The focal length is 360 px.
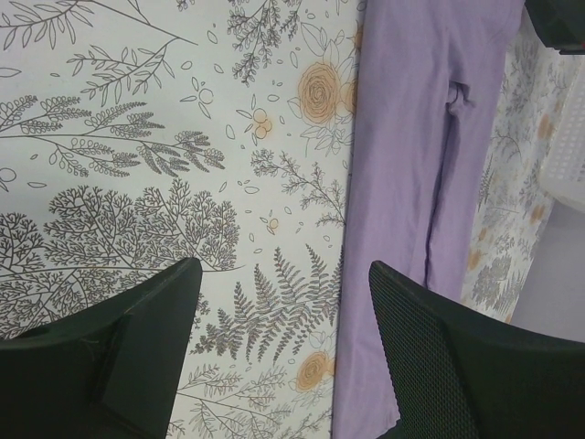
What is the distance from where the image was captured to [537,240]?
2.389 ft

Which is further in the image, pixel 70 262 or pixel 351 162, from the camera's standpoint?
pixel 351 162

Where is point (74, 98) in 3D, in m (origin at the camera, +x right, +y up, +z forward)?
(-0.090, 0.053, 0.152)

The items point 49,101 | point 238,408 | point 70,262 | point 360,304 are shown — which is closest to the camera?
point 49,101

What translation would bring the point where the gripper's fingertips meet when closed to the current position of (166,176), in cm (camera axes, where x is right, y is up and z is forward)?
(-6.1, 4.2, 3.9)

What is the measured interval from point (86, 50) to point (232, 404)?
245mm

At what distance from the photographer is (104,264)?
179 mm

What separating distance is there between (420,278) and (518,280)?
438mm

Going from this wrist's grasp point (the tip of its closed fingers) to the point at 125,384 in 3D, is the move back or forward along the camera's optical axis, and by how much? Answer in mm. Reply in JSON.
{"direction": "back", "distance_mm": 66}

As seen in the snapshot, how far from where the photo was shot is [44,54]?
0.141 metres

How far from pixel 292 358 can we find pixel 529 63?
0.468 meters

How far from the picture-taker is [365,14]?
0.247 meters

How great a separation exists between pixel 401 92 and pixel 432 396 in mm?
242

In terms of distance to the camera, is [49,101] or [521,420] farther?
[49,101]

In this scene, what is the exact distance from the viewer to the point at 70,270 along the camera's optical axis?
0.170 m

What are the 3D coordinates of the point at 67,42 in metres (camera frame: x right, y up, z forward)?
(-0.089, 0.074, 0.145)

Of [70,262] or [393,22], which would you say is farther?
[393,22]

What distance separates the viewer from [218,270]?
0.226 metres

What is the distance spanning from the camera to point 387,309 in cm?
12.0

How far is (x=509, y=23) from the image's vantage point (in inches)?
14.51

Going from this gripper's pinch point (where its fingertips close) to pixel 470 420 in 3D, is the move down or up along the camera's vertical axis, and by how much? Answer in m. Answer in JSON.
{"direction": "down", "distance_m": 0.020}

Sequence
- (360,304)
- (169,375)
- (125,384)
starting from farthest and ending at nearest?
1. (360,304)
2. (169,375)
3. (125,384)

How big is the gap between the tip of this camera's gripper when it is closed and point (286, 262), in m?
0.116

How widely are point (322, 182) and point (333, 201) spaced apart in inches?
0.88

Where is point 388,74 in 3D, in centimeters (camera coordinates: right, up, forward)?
(7.5, 10.8, 25.9)

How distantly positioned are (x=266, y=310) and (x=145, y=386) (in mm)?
173

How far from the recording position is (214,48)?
7.29 inches
